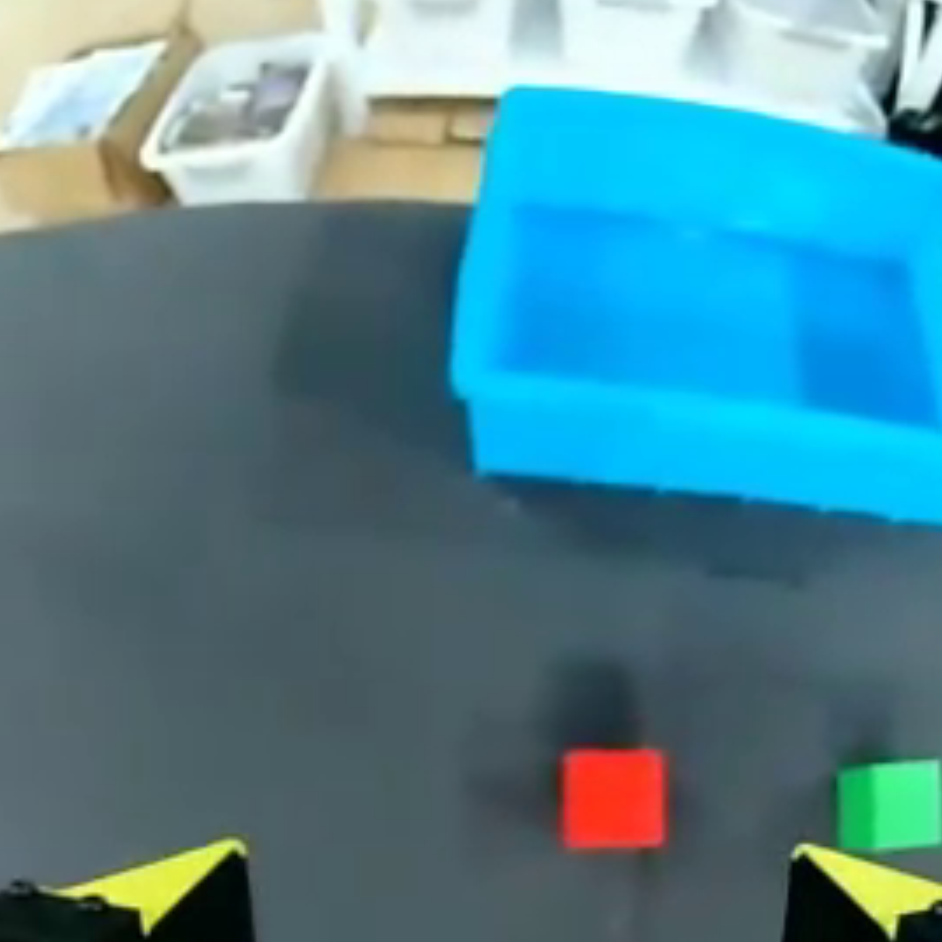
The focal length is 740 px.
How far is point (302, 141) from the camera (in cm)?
115.2
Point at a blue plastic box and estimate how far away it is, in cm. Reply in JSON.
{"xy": [716, 302], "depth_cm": 31.6}
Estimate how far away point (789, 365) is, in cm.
30.8
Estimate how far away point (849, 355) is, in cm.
31.1
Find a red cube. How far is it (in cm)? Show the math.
Position in the image: (614, 786)
Edges: (565, 800), (663, 800)
Apparent size = 663 - 565 = 98 px
Real size ≈ 3.1 cm
Distance from the camera = focal length * real size / apparent size = 740 * 3.1 / 98 = 23.4 cm
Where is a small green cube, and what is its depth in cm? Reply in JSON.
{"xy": [887, 803], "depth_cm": 22.4}
